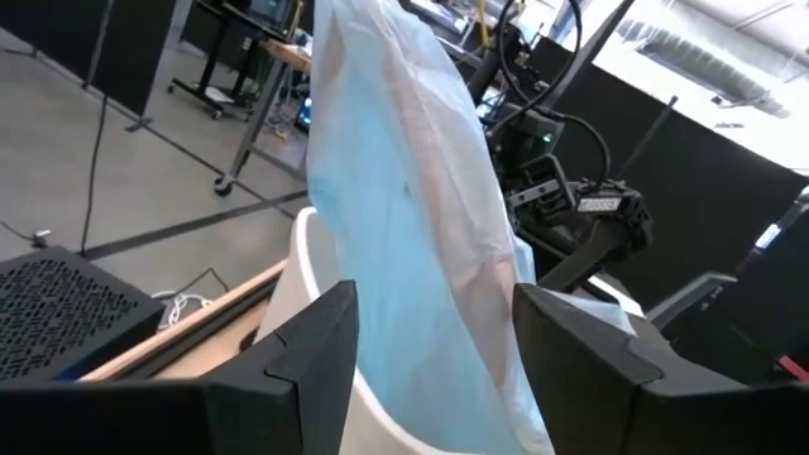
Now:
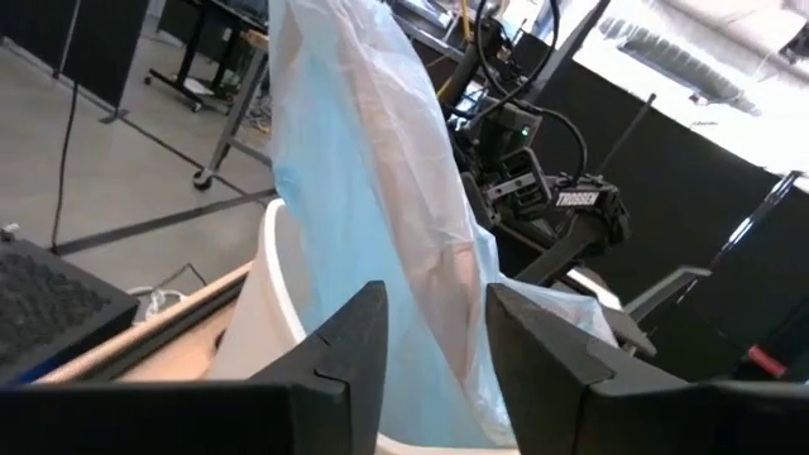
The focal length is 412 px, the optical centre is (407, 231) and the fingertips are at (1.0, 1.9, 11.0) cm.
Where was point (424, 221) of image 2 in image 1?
[467, 234]
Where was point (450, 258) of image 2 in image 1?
[491, 268]
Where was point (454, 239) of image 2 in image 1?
[496, 251]
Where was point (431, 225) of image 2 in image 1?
[474, 237]
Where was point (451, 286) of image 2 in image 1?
[491, 295]
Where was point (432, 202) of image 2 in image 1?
[475, 216]
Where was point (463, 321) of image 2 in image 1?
[499, 330]
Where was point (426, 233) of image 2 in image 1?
[469, 245]
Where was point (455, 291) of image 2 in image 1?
[495, 300]
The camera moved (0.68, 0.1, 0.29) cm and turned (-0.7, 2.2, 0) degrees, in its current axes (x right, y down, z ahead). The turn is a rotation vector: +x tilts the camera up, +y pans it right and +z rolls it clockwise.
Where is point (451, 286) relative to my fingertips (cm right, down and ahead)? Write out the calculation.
Match in image 1: (491, 295)
Lens distortion: small
Corrected for the turn = (491, 295) rotated by (0.7, -2.2, 0) degrees = (475, 289)
Disparity in x = 475 - 451 = 24 px
Pixels from centre = 475 - 407 = 68 px
Depth = (focal length * move right - pixels from centre * move ahead) / disparity = (412 * 0.68 - 68 * 0.29) / 24 = (280.16 - 19.72) / 24 = 260.44 / 24 = 10.9 cm
Right of the camera = (x - centre x) * depth / focal length = (451 - 407) * 10.9 / 412 = 1.2 cm
Down from the camera = (y - centre y) * depth / focal length = (286 - 231) * 10.9 / 412 = 1.5 cm
From the fingertips = (right, down, depth) - fingertips = (1.2, 1.5, 10.9) - (1.0, 1.9, 11.0) = (0.2, -0.4, -0.1) cm
Between the fingers? yes
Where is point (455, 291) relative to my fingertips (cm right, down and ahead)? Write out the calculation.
Match in image 1: (495, 300)
Lens distortion: small
Corrected for the turn = (495, 300) rotated by (0.7, -2.2, 0) degrees = (478, 294)
Disparity in x = 478 - 455 = 23 px
Pixels from centre = 478 - 407 = 71 px
Depth = (focal length * move right - pixels from centre * move ahead) / disparity = (412 * 0.68 - 71 * 0.29) / 23 = (280.16 - 20.59) / 23 = 259.57 / 23 = 11.3 cm
Right of the camera = (x - centre x) * depth / focal length = (455 - 407) * 11.3 / 412 = 1.3 cm
Down from the camera = (y - centre y) * depth / focal length = (291 - 231) * 11.3 / 412 = 1.6 cm
From the fingertips = (right, down, depth) - fingertips = (1.3, 1.6, 11.3) - (1.0, 1.9, 11.0) = (0.3, -0.3, 0.3) cm
Between the fingers? yes
